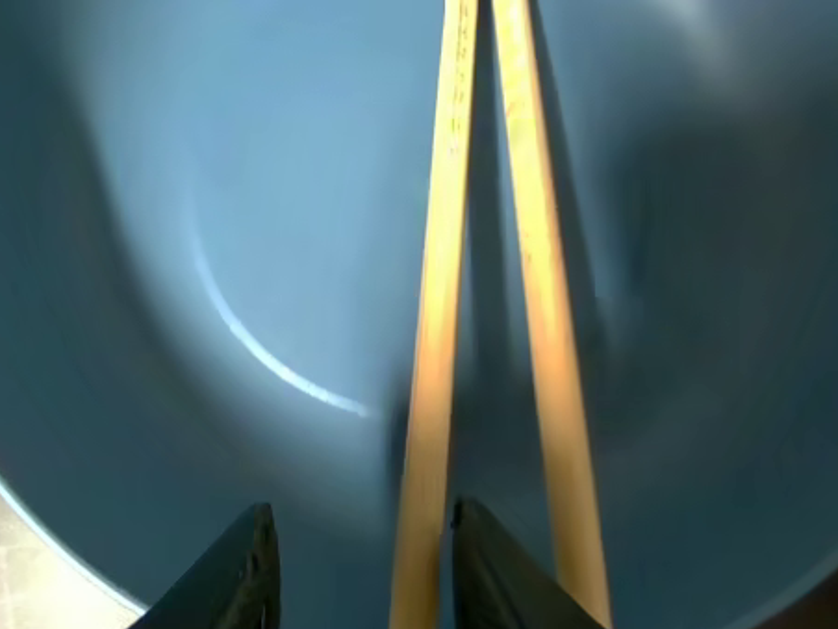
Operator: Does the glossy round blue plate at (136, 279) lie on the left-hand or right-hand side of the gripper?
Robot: Left, as far as I can tell.
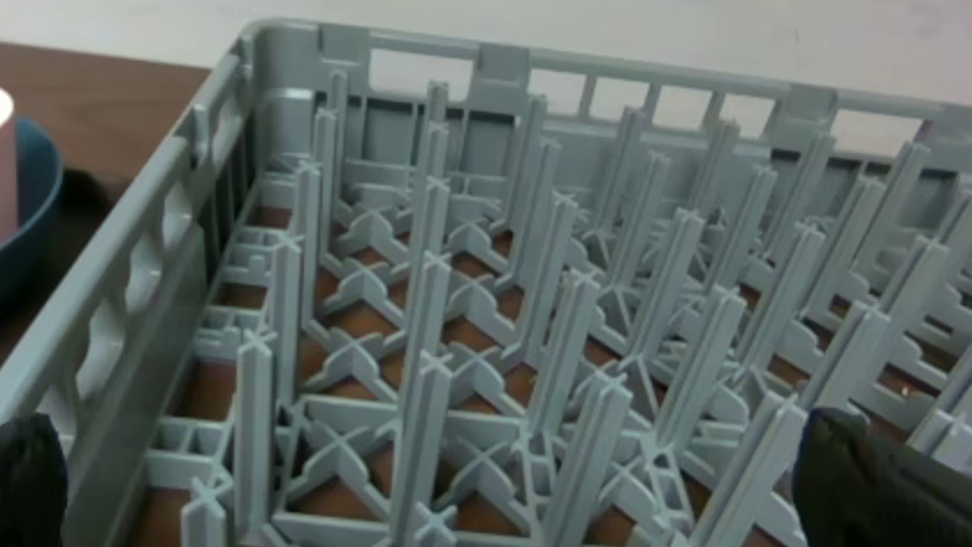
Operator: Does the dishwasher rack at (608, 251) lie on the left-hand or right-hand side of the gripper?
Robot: Right, as far as I can tell.
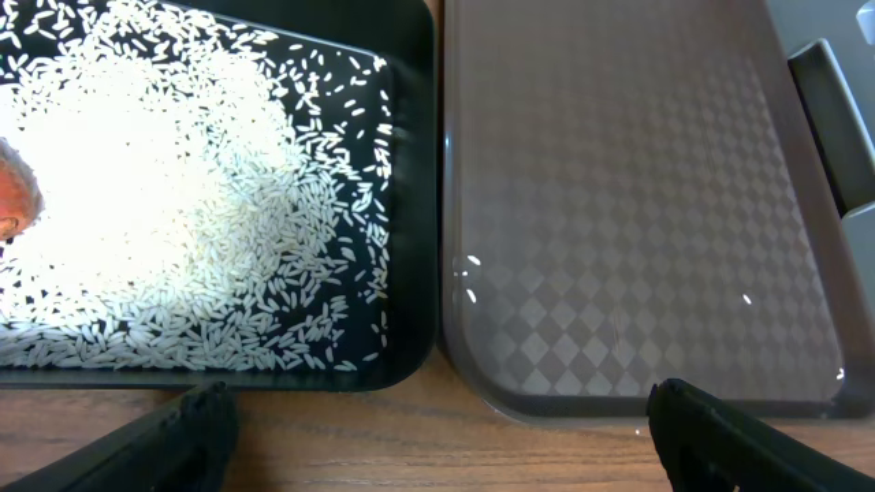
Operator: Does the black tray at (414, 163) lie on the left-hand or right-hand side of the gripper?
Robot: Left, as far as I can tell.
